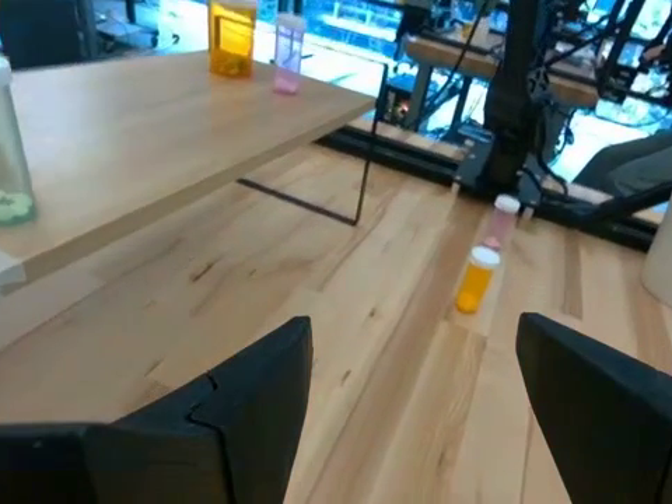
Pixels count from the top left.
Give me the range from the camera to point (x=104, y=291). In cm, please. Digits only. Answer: 38.0
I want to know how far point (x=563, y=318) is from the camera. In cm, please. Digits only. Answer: 43.8
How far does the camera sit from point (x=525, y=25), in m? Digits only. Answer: 0.512
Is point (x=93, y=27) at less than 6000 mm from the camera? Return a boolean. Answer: True
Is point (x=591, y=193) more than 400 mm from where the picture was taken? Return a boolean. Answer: True
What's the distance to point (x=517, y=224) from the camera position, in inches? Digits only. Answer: 23.4
